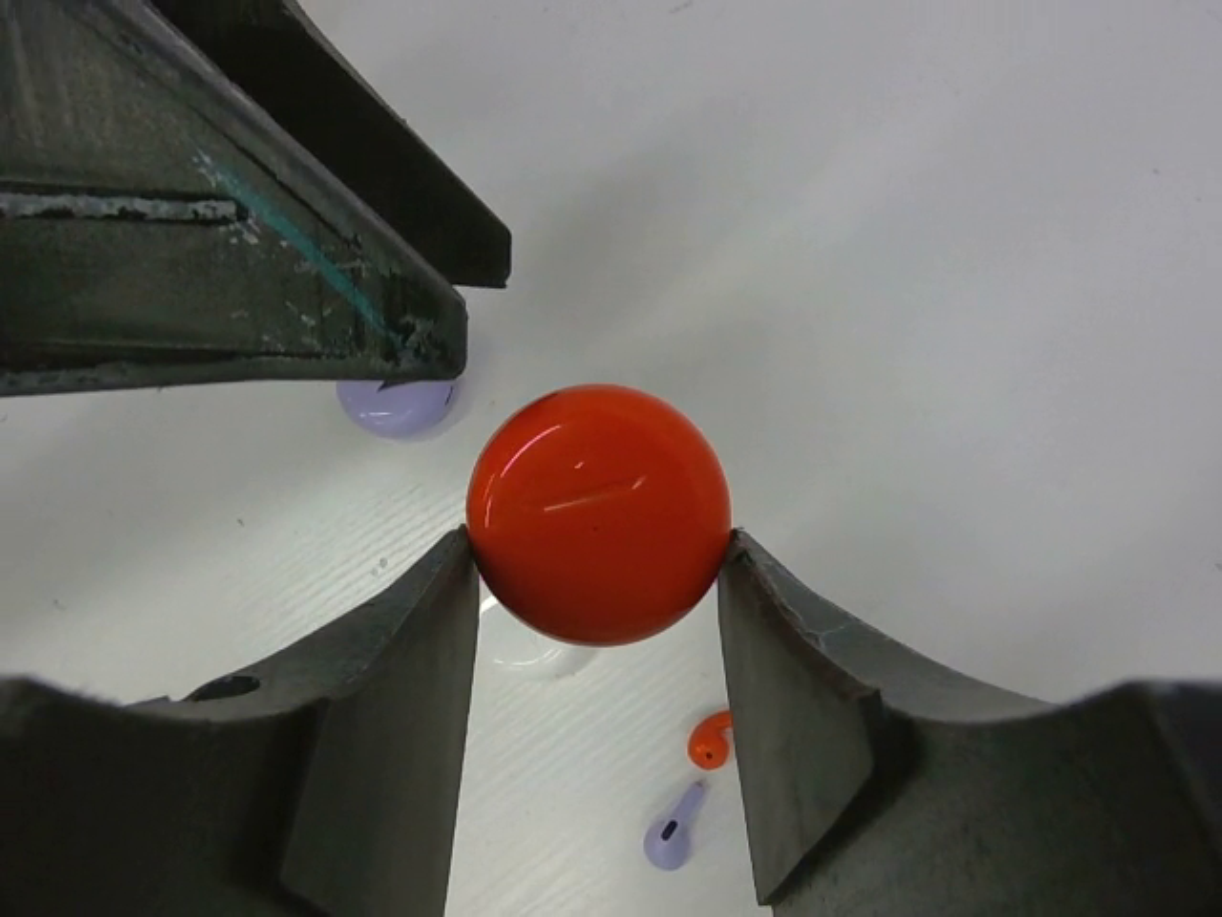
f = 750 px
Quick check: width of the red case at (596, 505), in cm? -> About 4.7 cm
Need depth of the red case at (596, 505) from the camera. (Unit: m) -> About 0.130 m
